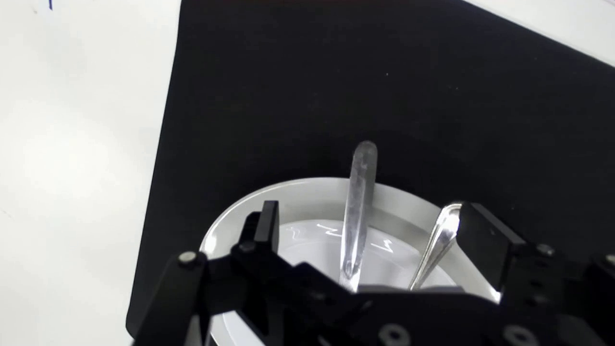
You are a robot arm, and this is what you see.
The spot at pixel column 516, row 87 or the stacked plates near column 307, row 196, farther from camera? The stacked plates near column 307, row 196 is further.
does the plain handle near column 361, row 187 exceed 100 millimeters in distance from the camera Yes
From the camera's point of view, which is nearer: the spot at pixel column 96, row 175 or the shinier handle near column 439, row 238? The shinier handle near column 439, row 238 is nearer.
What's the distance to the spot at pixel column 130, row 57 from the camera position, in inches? It's 10.2 inches away.
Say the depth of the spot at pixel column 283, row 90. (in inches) Approximately 9.0 inches.
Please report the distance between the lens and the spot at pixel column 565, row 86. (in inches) Somewhere near 7.3 inches.
